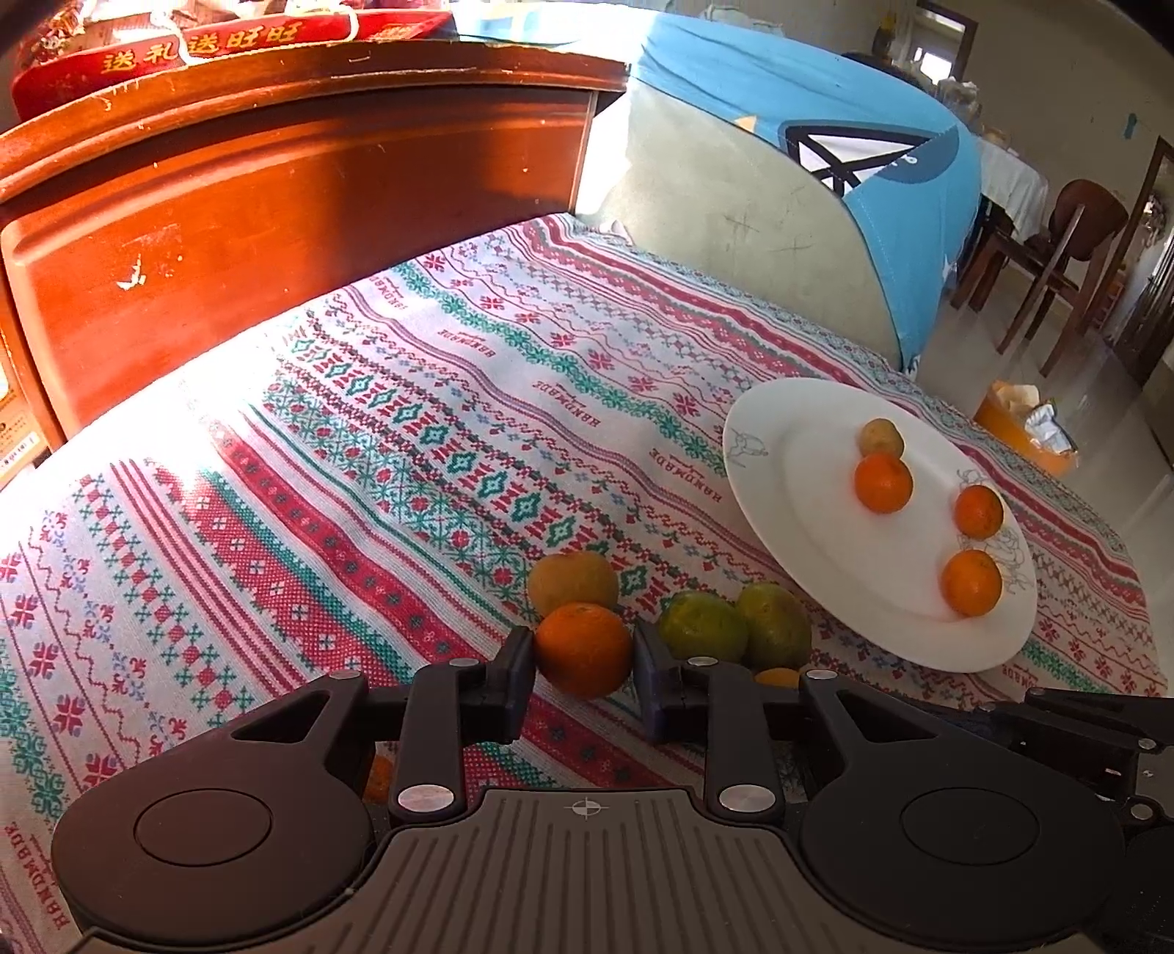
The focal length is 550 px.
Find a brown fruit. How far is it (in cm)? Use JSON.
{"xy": [573, 580], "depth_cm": 17.6}
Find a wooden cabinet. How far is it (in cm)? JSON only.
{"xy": [257, 221], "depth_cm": 21.5}
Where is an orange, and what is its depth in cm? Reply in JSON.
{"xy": [584, 648], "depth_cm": 13.6}
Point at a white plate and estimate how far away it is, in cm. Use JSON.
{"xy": [822, 529], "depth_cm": 23.8}
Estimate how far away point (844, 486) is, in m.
0.265
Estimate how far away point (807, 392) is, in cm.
30.7
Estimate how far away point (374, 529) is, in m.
0.196
